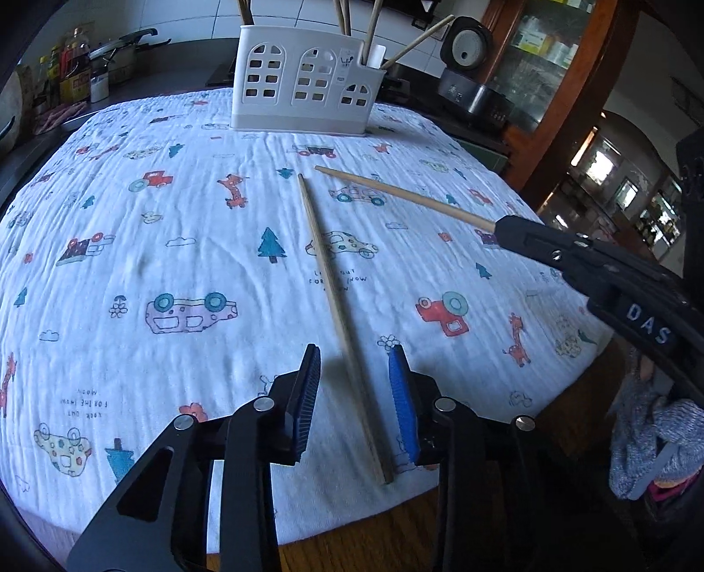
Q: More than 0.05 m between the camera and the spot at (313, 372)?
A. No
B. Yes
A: B. Yes
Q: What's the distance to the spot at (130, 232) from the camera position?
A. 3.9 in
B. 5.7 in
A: B. 5.7 in
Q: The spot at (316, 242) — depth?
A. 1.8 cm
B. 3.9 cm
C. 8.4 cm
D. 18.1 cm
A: D. 18.1 cm
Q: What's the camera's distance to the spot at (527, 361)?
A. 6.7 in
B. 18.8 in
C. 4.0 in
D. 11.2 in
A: A. 6.7 in
